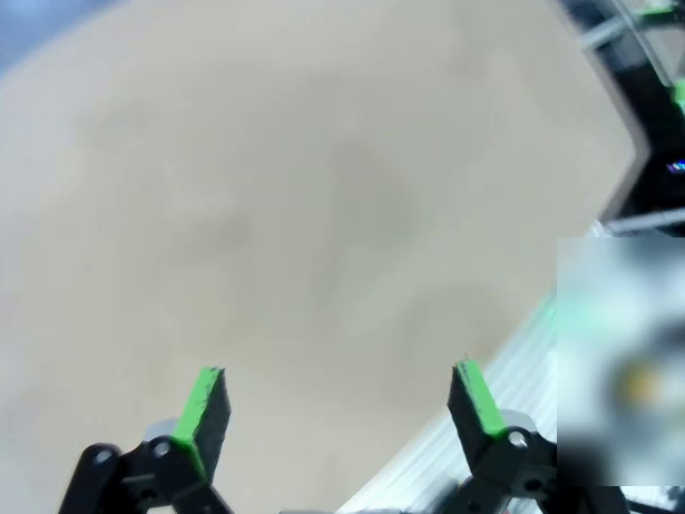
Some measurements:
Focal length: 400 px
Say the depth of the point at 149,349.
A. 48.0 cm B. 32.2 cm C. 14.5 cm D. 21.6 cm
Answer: B
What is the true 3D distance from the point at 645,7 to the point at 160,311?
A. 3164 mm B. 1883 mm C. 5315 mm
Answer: B
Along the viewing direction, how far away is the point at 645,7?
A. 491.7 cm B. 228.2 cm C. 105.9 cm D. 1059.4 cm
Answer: C
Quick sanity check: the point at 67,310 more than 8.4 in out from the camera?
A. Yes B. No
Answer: A
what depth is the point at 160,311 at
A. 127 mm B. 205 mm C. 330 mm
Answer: C
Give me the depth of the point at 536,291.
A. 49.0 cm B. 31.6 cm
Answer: A
